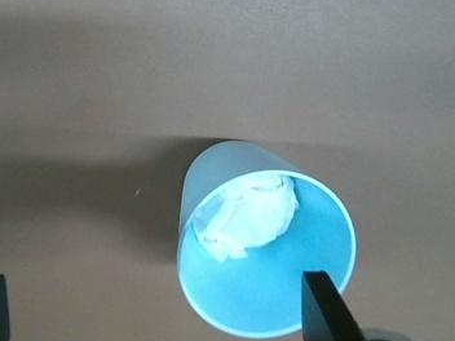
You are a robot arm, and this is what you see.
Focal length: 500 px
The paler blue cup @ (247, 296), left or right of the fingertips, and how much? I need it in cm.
right 3.9 cm

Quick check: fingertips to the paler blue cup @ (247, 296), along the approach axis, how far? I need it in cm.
7.0 cm

